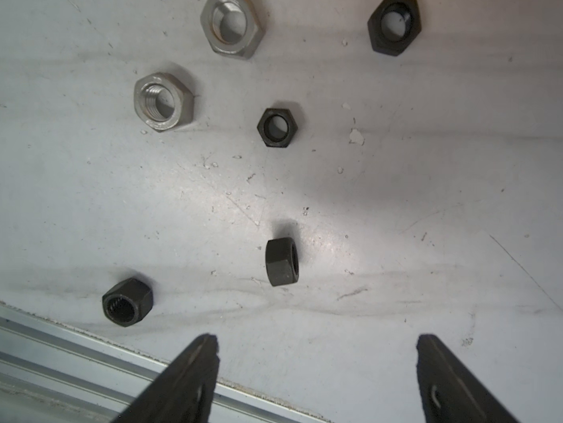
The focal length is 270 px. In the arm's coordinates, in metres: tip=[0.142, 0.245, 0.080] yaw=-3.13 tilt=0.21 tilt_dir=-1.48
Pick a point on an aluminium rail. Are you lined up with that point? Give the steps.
Aluminium rail: at (49, 342)
Going straight down, the gripper lands at: (321, 255)
Offset right in the picture ≈ -0.189 m
Offset up in the picture ≈ -0.067 m
Picture right, in the arm's axes = (cos(yaw), sin(yaw)) = (cos(-3.13), sin(-3.13)) = (-1.000, -0.012)
Picture up, in the arm's axes = (-sin(yaw), cos(yaw)) = (0.012, -1.000)
Move = offset right * picture right + offset up * picture up = -0.189 * (-1.000, -0.012) + (-0.067) * (0.012, -1.000) = (0.188, 0.069) m
New position = tip + move = (0.142, 0.245) + (0.188, 0.069) = (0.330, 0.314) m
Length of the move = sqrt(0.188^2 + 0.069^2) = 0.200 m
Lined up (within 0.02 m)? 0.200 >= 0.02, so no
